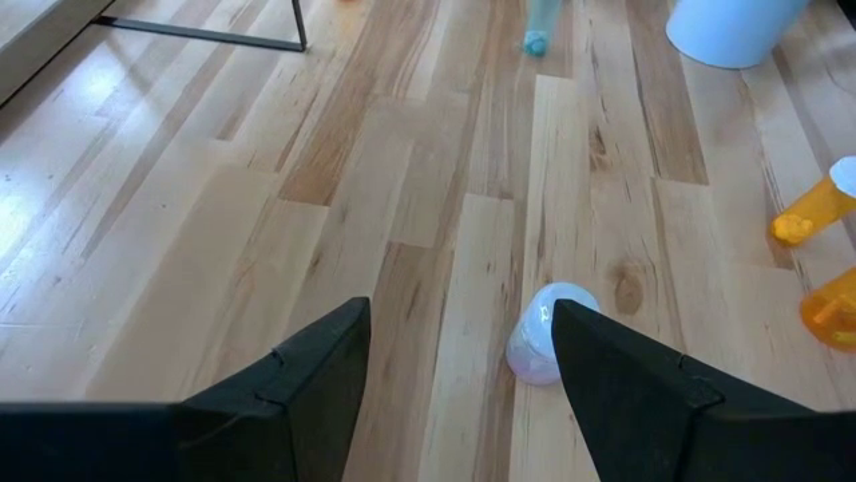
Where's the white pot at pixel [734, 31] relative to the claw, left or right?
right

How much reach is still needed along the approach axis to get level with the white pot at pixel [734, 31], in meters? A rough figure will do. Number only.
0.31

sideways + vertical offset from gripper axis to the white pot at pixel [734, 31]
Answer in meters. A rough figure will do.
right by 0.25, then up by 0.10

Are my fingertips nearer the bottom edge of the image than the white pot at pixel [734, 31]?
yes

